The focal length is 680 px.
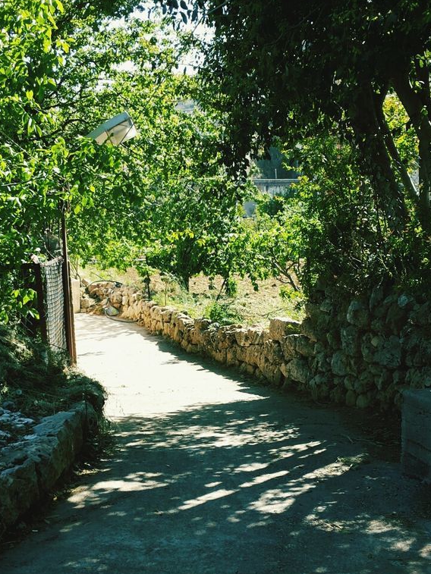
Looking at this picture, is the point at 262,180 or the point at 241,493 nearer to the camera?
the point at 241,493

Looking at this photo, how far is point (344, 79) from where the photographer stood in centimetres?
729

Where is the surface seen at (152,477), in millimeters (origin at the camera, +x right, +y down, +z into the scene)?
(-542, 1651, 5805)

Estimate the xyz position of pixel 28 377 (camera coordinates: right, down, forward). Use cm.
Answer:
(-181, 88, 652)

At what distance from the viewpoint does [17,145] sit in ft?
22.4

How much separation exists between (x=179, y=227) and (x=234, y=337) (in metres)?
6.01

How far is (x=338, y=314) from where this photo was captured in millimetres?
8945

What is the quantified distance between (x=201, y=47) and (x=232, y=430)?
17.2 feet

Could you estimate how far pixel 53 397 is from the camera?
6.37 meters

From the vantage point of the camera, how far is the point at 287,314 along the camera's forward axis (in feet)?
42.7

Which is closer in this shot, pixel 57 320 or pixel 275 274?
pixel 57 320

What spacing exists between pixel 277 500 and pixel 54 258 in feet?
18.1

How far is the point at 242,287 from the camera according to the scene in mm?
19646

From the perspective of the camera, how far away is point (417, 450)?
213 inches

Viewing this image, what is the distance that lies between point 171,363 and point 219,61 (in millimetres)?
6741

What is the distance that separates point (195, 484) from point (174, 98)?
34.6 ft

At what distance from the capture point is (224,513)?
15.8 ft

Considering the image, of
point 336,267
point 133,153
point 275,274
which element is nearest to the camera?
point 336,267

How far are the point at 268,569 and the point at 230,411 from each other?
17.3 feet

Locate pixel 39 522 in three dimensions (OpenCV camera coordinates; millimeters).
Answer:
(-1211, 1628, 4593)

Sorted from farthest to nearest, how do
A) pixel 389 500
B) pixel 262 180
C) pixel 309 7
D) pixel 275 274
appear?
1. pixel 262 180
2. pixel 275 274
3. pixel 309 7
4. pixel 389 500

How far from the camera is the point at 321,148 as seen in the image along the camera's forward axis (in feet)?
29.7

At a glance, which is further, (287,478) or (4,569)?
(287,478)
